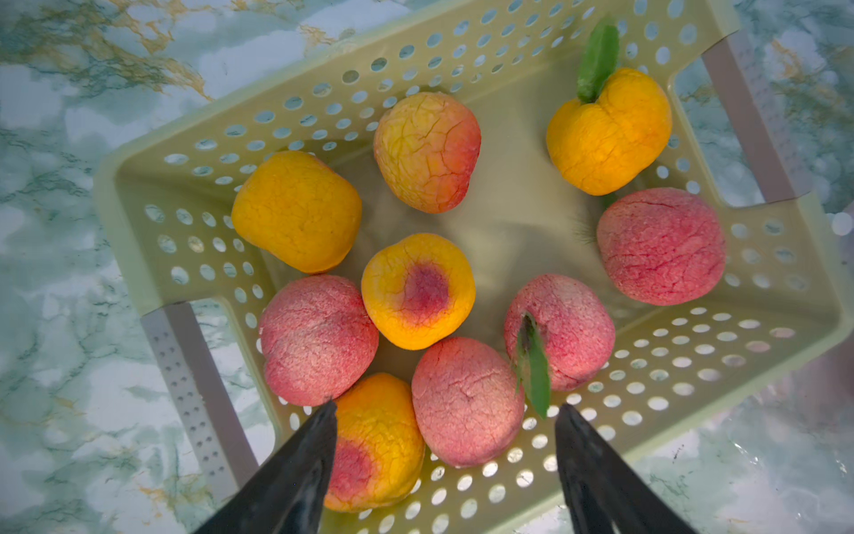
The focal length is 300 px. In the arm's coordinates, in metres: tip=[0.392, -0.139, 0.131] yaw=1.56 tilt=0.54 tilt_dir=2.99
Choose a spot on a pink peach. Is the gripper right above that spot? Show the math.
Pink peach: pixel (461, 430)
Where the gripper would land: (429, 351)
Offset right in the image ≈ 0.015 m
Offset up in the image ≈ -0.034 m
Image right, in the arm's axes = (cos(yaw), sin(yaw)) = (cos(1.56), sin(1.56)) = (0.011, 1.000)
Image up, in the arm's axes = (-sin(yaw), cos(yaw)) = (-1.000, 0.011)
Move = offset right × image right + offset up × image up = 0.015 × (0.011, 1.000) + (-0.034) × (-1.000, 0.011) = (0.034, 0.015) m
Goal = tip + move = (0.392, -0.139) + (0.034, 0.015) = (0.426, -0.124) m
Distance to move = √(0.034² + 0.015²) = 0.037 m
Lined up (within 0.02 m)? 0.037 ≥ 0.02, so no
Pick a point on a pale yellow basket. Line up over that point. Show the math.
Pale yellow basket: pixel (130, 241)
Where the gripper would land: (429, 351)
Offset right in the image ≈ -0.129 m
Offset up in the image ≈ 0.057 m
Image right, in the arm's axes = (cos(yaw), sin(yaw)) = (cos(1.56), sin(1.56)) = (0.011, 1.000)
Image up, in the arm's axes = (-sin(yaw), cos(yaw)) = (-1.000, 0.011)
Move = offset right × image right + offset up × image up = -0.129 × (0.011, 1.000) + 0.057 × (-1.000, 0.011) = (-0.058, -0.128) m
Goal = tip + move = (0.392, -0.139) + (-0.058, -0.128) = (0.334, -0.267) m
Distance to move = √((-0.058)² + (-0.128)²) = 0.141 m
Lined up to begin with (within 0.02 m)? 0.141 ≥ 0.02, so no
